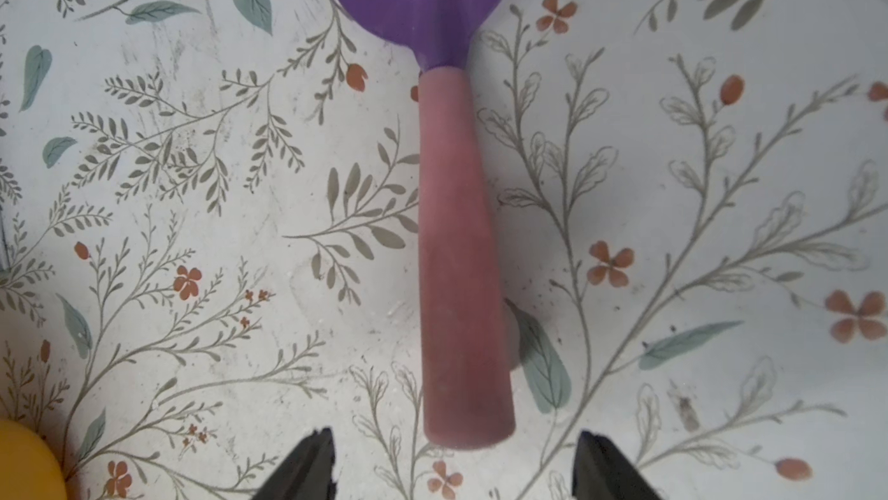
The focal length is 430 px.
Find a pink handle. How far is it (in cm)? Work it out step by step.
Location: (467, 369)
Edge pixels: (420, 259), (497, 256)
Size in pixels = √((497 - 420)² + (259 - 256)²) = 77 px
Physical size ≈ 2.2 cm
Distance from the camera = focal length · physical size / size in pixels = 430 · 2.2 / 77 = 12.3 cm
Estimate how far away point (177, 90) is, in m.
0.185
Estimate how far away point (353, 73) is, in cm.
16.0
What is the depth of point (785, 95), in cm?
11.9
